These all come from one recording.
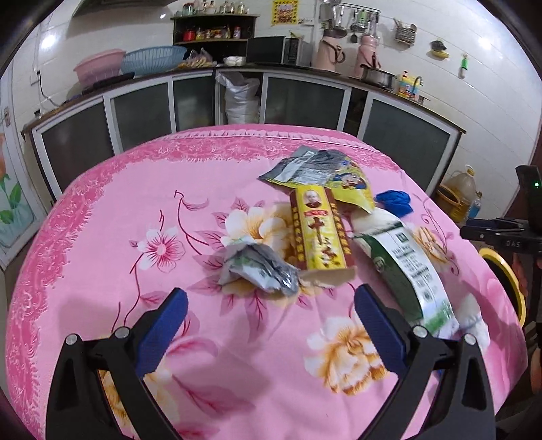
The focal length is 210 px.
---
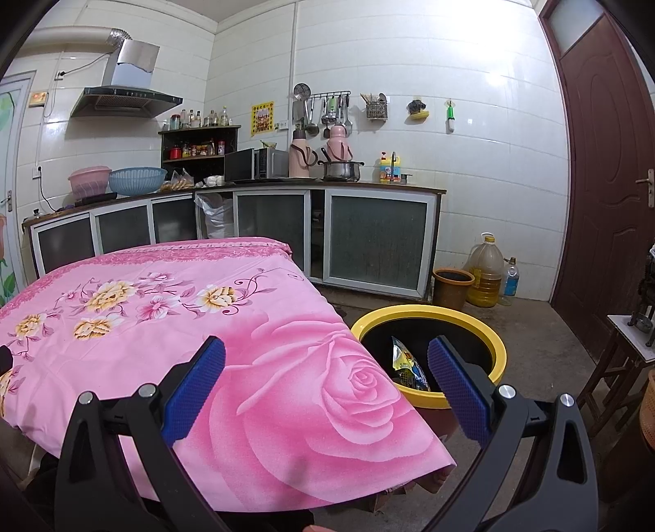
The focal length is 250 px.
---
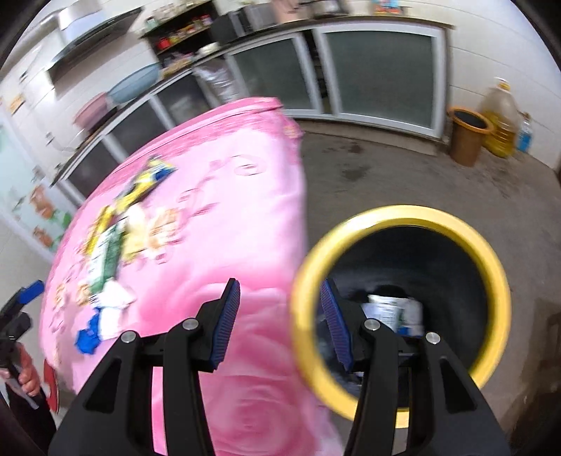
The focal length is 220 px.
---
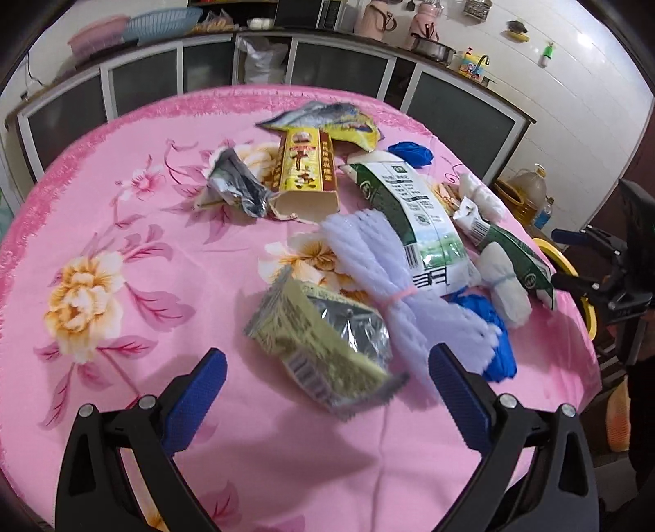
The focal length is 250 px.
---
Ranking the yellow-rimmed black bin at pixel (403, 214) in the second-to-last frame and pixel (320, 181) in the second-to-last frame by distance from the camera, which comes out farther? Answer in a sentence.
That's pixel (320, 181) in the second-to-last frame.

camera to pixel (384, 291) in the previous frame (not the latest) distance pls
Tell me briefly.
41.4 centimetres, roughly.

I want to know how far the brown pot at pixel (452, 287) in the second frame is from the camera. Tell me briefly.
About 129.3 centimetres.

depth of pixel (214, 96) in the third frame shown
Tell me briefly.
Around 156.6 centimetres.

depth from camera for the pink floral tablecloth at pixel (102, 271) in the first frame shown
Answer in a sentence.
It's roughly 17.4 centimetres from the lens.

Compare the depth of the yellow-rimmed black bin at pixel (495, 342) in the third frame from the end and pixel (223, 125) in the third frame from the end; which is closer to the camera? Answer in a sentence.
The yellow-rimmed black bin at pixel (495, 342) in the third frame from the end is closest.

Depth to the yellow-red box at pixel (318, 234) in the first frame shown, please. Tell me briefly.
Maybe 20.1 centimetres.

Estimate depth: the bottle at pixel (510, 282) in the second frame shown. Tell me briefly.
Approximately 148.4 centimetres.

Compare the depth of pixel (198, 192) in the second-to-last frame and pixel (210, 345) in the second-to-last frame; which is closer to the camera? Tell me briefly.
Should be pixel (210, 345) in the second-to-last frame.

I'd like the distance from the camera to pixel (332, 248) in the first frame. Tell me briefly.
Close to 19.1 centimetres.

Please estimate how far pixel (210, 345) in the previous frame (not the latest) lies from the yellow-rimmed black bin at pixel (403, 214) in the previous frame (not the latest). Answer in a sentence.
The distance is about 28.0 centimetres.

